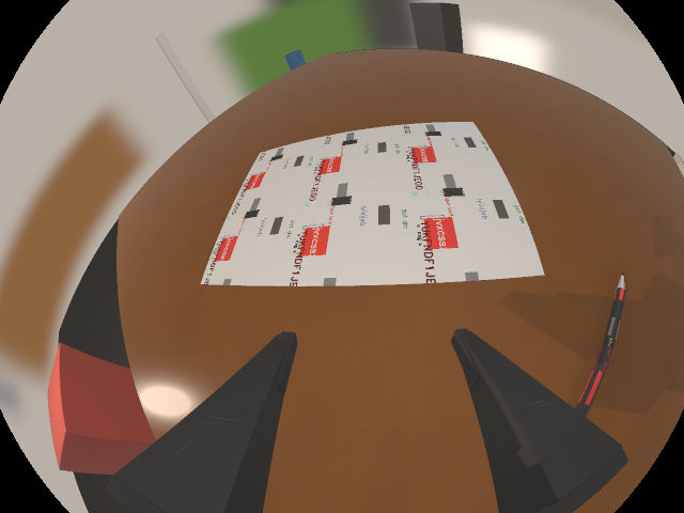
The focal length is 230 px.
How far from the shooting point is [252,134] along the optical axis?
14.26 inches

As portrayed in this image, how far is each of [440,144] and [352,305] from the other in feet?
0.627

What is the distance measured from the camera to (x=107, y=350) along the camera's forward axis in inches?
48.48

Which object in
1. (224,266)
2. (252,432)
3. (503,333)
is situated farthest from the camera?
(224,266)

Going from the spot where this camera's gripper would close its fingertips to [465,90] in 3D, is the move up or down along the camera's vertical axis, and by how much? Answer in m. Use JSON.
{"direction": "up", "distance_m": 0.307}

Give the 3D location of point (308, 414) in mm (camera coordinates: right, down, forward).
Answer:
(-21, 98, 121)

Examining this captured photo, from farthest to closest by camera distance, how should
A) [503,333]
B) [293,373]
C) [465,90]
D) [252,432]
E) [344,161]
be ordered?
[465,90] > [344,161] > [293,373] > [503,333] > [252,432]

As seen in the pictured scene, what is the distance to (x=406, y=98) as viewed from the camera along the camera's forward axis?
291 millimetres

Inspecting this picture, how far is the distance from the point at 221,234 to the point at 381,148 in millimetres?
198

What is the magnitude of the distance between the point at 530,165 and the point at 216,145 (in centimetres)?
52.6

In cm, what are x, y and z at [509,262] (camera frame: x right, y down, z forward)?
(11.8, 0.4, 13.5)

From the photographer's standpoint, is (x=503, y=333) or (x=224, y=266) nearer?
(x=503, y=333)

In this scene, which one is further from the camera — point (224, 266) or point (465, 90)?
point (465, 90)

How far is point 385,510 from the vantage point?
0.076 m

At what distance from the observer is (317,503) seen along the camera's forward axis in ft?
0.280

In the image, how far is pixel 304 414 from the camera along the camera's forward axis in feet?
0.400

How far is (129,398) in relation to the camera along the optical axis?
66.5 cm

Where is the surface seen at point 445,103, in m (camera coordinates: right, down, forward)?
(0.149, -0.222, 0.263)

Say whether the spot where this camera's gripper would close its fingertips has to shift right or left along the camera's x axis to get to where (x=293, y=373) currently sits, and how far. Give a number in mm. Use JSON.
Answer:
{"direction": "left", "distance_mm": 46}

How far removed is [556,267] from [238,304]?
0.826 ft

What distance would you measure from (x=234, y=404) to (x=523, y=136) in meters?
0.340

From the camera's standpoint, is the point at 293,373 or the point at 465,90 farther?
the point at 465,90

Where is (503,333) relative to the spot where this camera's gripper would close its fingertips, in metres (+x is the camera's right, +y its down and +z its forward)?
(0.086, 0.016, 0.029)

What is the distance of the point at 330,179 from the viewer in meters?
0.226

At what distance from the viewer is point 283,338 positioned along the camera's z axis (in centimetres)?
8.1

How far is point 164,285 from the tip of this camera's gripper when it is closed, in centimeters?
26.4

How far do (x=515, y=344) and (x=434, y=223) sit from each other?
10.5cm
